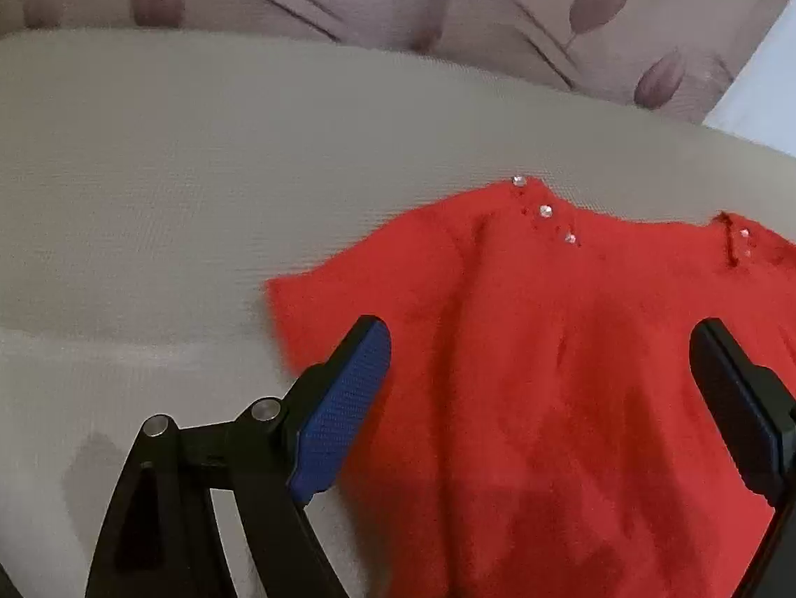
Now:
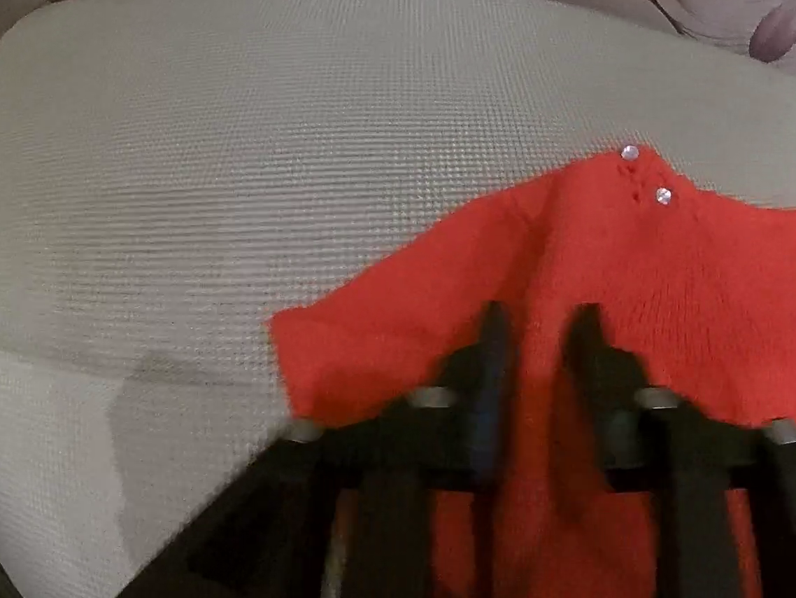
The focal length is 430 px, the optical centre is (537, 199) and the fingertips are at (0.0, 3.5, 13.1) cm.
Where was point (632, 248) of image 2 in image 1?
[523, 252]
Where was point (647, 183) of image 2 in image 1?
[533, 202]
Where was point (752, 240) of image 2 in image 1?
[626, 248]
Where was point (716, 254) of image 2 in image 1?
[594, 258]
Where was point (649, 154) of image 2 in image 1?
[535, 182]
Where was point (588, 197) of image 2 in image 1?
[486, 213]
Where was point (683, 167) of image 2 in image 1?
[566, 191]
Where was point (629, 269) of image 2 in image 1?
[522, 268]
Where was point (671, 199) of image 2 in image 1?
[552, 214]
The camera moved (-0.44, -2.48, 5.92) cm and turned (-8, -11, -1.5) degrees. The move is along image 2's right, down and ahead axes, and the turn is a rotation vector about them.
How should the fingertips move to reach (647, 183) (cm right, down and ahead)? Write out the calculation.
Same point in image 1: (533, 202)
Lens distortion: small
Without the rotation = (533, 202) rotated by (8, 11, 1.5) degrees = (618, 142)
Shift in y = 142 - 183 = -41 px
Pixels from centre = 142 - 199 = -57 px
Depth = (focal length · move down - pixels from centre · move ahead) / shift = (430 · (-2.48) - (-57) · 5.92) / (-41) = (-1066.4 - (-337.44)) / (-41) = -728.96 / (-41) = 17.8 cm
Right of the camera = (x - centre x) · depth / focal length = (647 - 537) · 17.8 / 430 = 4.6 cm
Down from the camera = (y - centre y) · depth / focal length = (183 - 199) · 17.8 / 430 = -0.7 cm
From the fingertips = (right, down, depth) - fingertips = (4.6, -0.7, 17.8) - (0.0, 3.5, 13.1) = (4.6, -4.2, 4.7) cm
Between the fingers? no
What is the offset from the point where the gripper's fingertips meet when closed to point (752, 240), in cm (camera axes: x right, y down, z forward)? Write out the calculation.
Same point in image 1: (626, 248)
Lens distortion: too large to triangulate
Depth ≈ 18.7 cm
Right of the camera ≈ 10.3 cm
Down from the camera ≈ 2.0 cm
From the fingertips = (right, down, depth) - fingertips = (10.3, 2.0, 18.7) - (0.0, 3.5, 13.1) = (10.3, -1.5, 5.6) cm
Between the fingers? no
